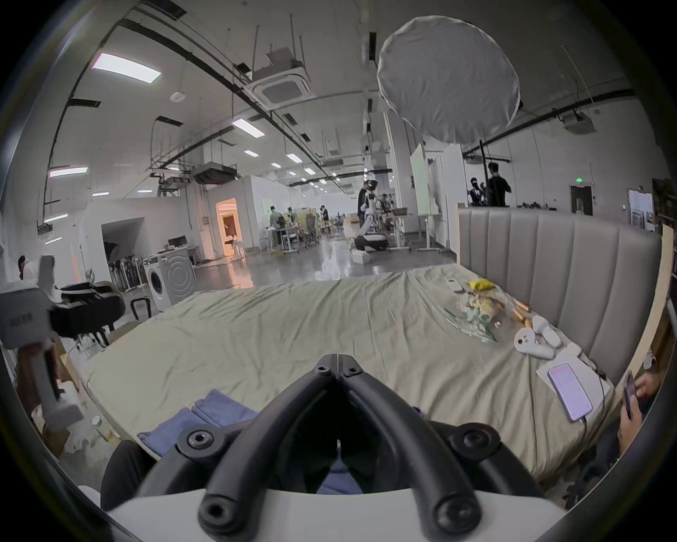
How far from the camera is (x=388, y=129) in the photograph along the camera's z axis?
5.047 meters

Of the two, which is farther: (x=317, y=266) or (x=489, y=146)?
(x=489, y=146)

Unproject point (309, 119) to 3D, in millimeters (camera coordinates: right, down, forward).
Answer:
(-1099, -5732, 6137)

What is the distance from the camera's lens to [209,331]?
0.716m

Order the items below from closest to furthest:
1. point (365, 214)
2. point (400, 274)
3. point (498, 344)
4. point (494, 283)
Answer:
1. point (498, 344)
2. point (494, 283)
3. point (400, 274)
4. point (365, 214)

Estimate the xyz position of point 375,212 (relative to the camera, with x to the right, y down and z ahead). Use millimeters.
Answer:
(789, -1250, 4114)

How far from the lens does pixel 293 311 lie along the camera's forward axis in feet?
2.749

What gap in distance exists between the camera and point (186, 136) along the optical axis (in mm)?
4774

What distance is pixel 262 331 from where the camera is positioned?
27.70 inches

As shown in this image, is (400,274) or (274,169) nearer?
(400,274)

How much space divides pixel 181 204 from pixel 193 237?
1.474 m

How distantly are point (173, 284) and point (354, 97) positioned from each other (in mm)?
7120

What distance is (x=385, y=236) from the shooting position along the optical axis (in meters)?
4.144

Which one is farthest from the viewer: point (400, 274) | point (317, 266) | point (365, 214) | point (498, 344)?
point (365, 214)

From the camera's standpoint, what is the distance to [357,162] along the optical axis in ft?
23.379

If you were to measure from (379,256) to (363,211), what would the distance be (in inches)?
48.76

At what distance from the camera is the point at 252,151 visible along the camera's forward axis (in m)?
6.529

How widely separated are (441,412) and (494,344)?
274mm

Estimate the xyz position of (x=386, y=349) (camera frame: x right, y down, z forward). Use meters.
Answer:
(0.134, 0.221, 0.524)

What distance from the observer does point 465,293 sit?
73.6cm

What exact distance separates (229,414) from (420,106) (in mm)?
1608

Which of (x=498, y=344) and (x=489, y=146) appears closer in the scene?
(x=498, y=344)

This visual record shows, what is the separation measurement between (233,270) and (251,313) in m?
4.395
